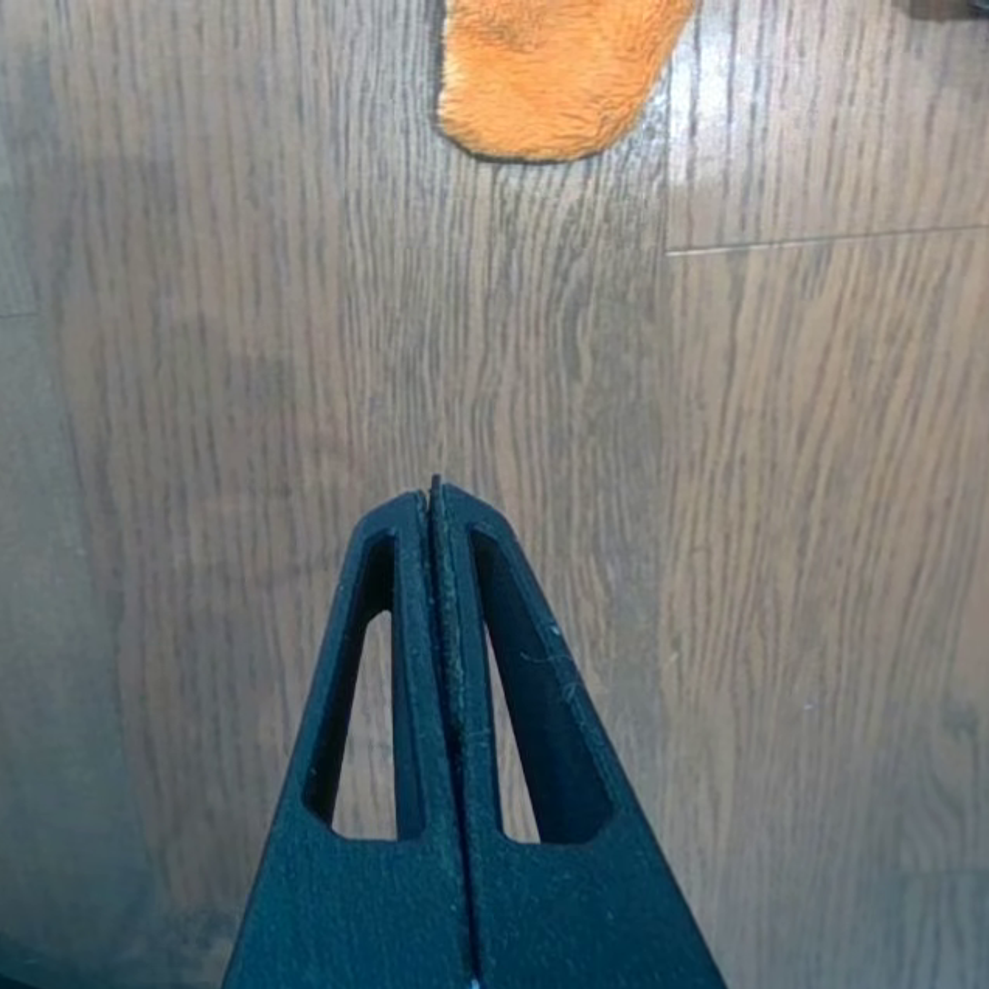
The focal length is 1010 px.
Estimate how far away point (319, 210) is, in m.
0.433
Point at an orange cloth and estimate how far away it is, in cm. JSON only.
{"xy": [548, 59], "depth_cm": 38.9}
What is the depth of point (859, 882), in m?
0.555
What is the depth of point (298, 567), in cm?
50.2
